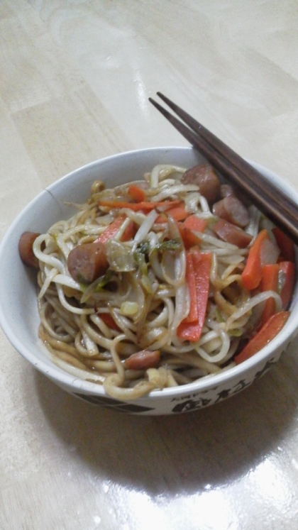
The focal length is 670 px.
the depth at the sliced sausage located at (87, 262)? The camera is 33.3 cm from the sliced sausage located at (87, 262).
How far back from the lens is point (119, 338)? It's roughly 33.9 cm from the lens.
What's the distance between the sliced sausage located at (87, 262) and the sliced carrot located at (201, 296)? roughly 5.9 cm
